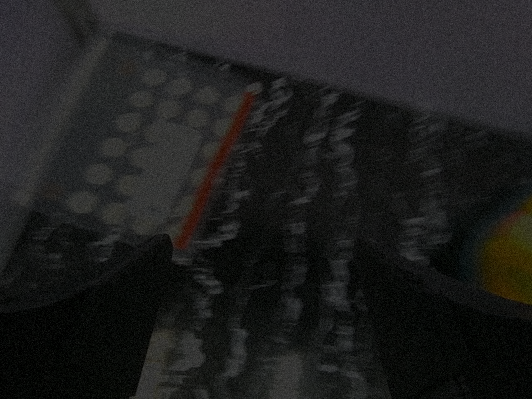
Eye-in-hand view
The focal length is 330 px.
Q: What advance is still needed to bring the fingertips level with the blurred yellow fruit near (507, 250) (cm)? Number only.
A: 11.0
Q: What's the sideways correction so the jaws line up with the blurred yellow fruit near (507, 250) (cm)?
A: right 26.8
